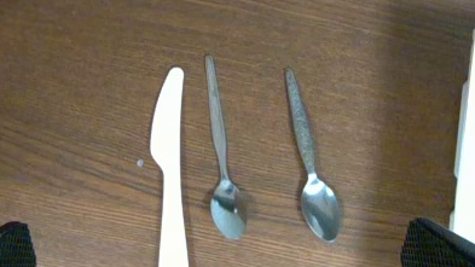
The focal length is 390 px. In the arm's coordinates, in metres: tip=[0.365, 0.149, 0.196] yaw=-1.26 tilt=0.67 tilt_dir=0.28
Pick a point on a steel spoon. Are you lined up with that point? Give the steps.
Steel spoon: at (320, 207)
Where the gripper would land if it went straight down: (213, 205)
Gap right in the picture ≈ 0.082 m
Gap up in the picture ≈ -0.001 m
Picture right, in the arm's axes = (cos(yaw), sin(yaw)) = (cos(-1.26), sin(-1.26)) = (0.306, -0.952)
Picture up, in the arm's axes = (-sin(yaw), cos(yaw)) = (0.952, 0.306)
Move = gap right * picture right + gap up * picture up = 0.082 * (0.306, -0.952) + (-0.001) * (0.952, 0.306) = (0.024, -0.078) m
Target = tip + move = (0.365, 0.149) + (0.024, -0.078) = (0.389, 0.071) m
Length of the move = sqrt(0.024^2 + (-0.078)^2) = 0.082 m
Lined up (within 0.02 m)? 0.082 >= 0.02, so no
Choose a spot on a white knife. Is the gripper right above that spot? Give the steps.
White knife: at (164, 132)
Where the gripper would land if it went straight down: (213, 205)
Gap right in the picture ≈ -0.038 m
Gap up in the picture ≈ 0.055 m
Picture right, in the arm's axes = (cos(yaw), sin(yaw)) = (cos(-1.26), sin(-1.26)) = (0.306, -0.952)
Picture up, in the arm's axes = (-sin(yaw), cos(yaw)) = (0.952, 0.306)
Move = gap right * picture right + gap up * picture up = -0.038 * (0.306, -0.952) + 0.055 * (0.952, 0.306) = (0.041, 0.053) m
Target = tip + move = (0.365, 0.149) + (0.041, 0.053) = (0.406, 0.202) m
Length of the move = sqrt(0.041^2 + 0.053^2) = 0.067 m
Lined up (within 0.02 m)? 0.067 >= 0.02, so no
